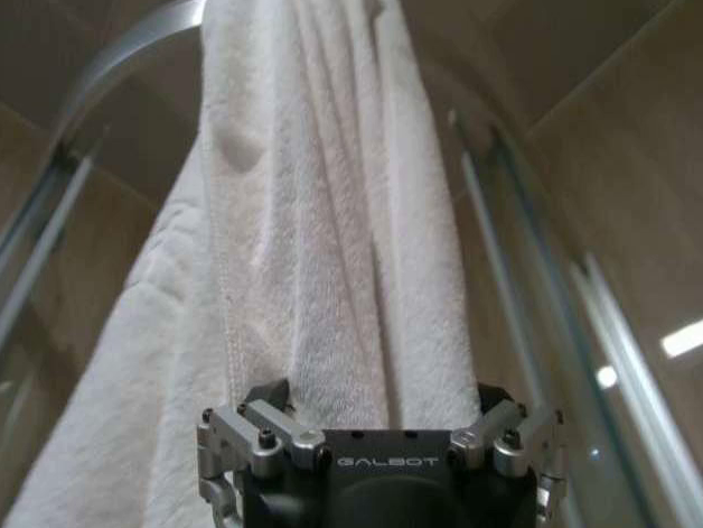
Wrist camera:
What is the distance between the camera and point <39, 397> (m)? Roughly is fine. Approximately 0.73 metres.
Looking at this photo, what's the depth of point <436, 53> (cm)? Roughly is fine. Approximately 48 centimetres.
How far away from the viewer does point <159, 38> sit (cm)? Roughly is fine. Approximately 45 centimetres.
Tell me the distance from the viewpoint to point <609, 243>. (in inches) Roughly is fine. Approximately 30 inches.
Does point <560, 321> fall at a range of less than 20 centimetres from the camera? No.
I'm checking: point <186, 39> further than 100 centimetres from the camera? No.
